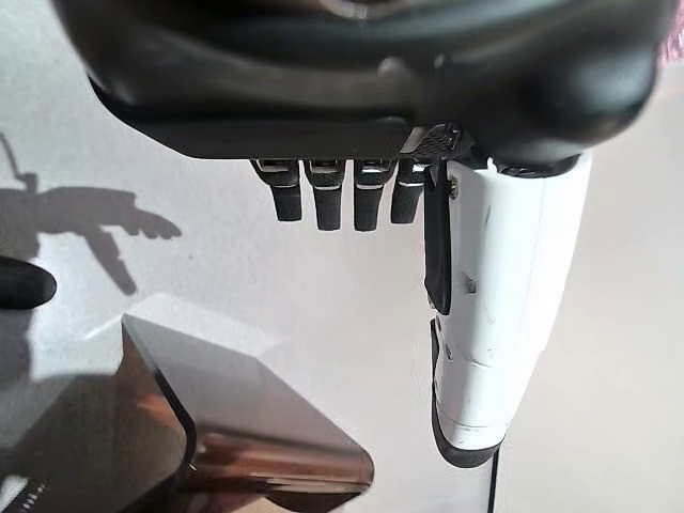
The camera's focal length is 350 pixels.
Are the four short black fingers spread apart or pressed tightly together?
They are slightly apart, with small gaps between them.
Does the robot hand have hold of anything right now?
No, it doesn't appear to be holding anything.
Can you tell how far the spot seen at column 214, row 428 is from the camera in cm? A rough figure will do. Digits only.
29
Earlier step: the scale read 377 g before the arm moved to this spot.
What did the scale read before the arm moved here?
The scale read 377 g.
Say the depth of the spot at pixel column 62, row 175. Report lengths in cm. A rough figure will do. Digits only.
48
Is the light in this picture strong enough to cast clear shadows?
Yes, bright light throws a distinct dark shadow onto the pale surface at the left.
How far is the spot at pixel column 124, row 465 to the spot at pixel column 620, row 169 in cm? A rough figure will do. Digits only.
188
